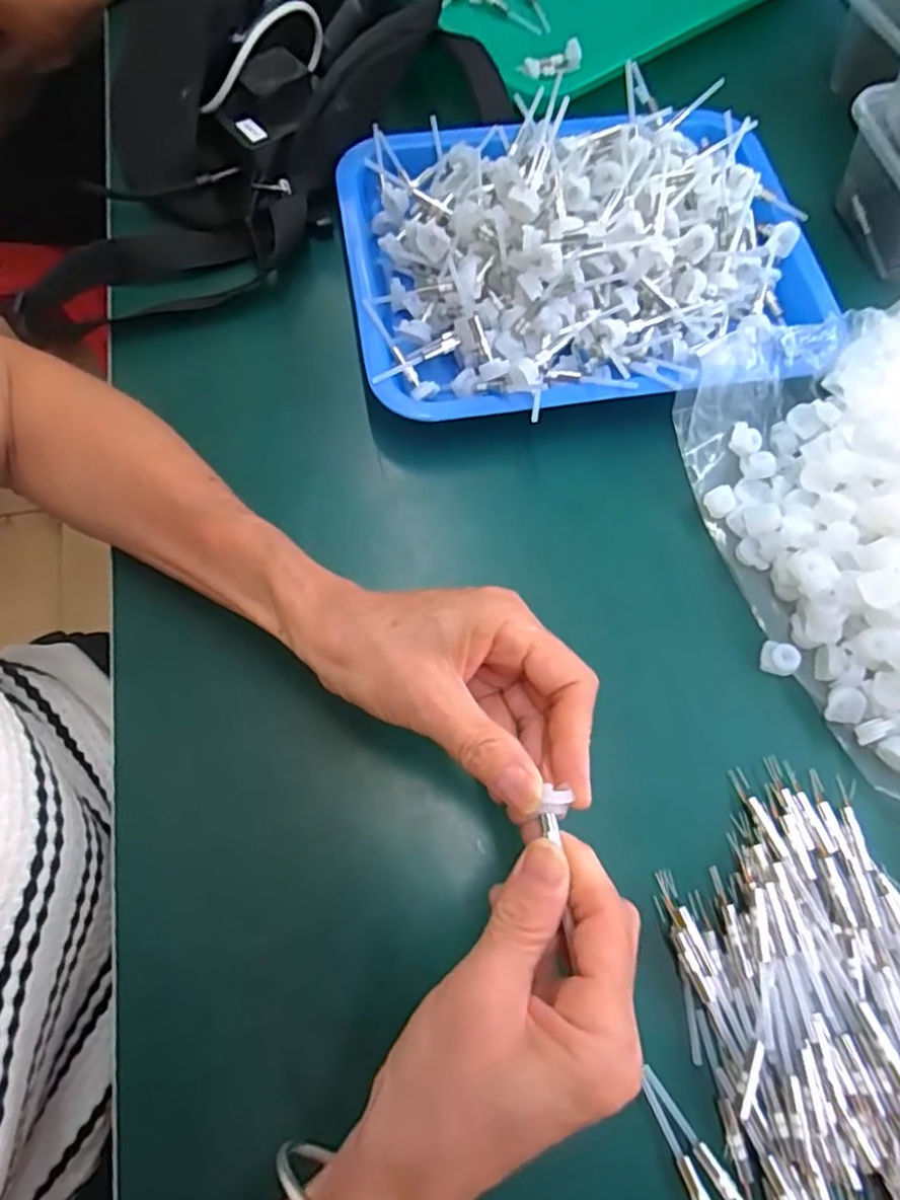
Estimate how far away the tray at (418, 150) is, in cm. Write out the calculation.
Endpoints: (352, 304), (811, 245)
Actual size ≈ 27.5 cm
Size in the image = √((811 - 352)² + (304 - 245)²) = 463 px
Focal length ≈ 670 px
Distance from the camera = focal length × actual size / size in the image = 670 × 27.5 / 463 = 39.8 cm
